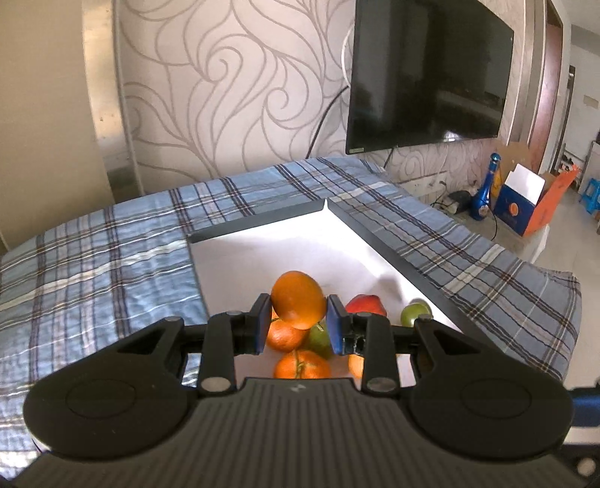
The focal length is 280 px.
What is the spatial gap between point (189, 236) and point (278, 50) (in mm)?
439

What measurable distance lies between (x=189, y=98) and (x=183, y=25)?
14.9 centimetres

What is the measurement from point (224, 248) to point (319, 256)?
104mm

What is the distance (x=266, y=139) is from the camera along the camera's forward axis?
1.937 feet

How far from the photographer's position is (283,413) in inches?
2.00

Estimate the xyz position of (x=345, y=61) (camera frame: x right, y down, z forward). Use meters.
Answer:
(0.111, -0.413, 0.568)

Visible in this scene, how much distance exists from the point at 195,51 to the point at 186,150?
19.9 centimetres

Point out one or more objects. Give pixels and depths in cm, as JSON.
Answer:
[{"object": "round orange fruit", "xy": [298, 299], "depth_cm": 13.9}, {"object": "white dark-rimmed tray", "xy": [300, 240], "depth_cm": 32.3}, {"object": "blue plaid-covered desk", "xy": [113, 244], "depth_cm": 31.4}]

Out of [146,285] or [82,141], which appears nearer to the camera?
[146,285]

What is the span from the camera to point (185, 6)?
1.130 ft

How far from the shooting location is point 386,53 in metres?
0.508

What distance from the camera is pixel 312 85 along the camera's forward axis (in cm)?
56.7

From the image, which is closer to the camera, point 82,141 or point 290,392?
point 290,392

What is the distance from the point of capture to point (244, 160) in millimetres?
591

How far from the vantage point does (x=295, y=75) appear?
535mm

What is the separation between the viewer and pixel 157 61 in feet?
1.255

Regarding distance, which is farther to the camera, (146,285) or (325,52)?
(325,52)

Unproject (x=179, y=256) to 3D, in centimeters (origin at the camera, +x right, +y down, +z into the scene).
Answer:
(-13.9, 2.4, 30.6)
